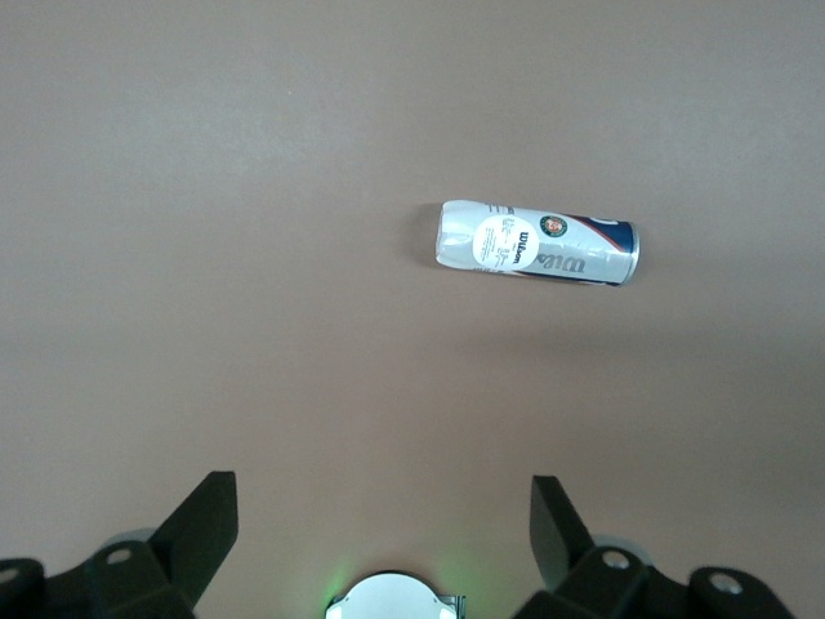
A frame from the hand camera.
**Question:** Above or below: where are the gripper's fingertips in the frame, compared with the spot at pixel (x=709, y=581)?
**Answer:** The gripper's fingertips appear above the spot at pixel (x=709, y=581) in the frame.

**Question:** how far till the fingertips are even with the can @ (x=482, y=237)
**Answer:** Something like 372 mm.

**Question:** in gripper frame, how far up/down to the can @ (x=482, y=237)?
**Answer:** You'd move 111 mm up.

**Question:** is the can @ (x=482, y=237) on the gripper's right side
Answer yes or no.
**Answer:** yes

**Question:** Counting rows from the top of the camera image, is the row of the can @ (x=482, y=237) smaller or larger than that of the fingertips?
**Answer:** The row number is smaller for the can @ (x=482, y=237).

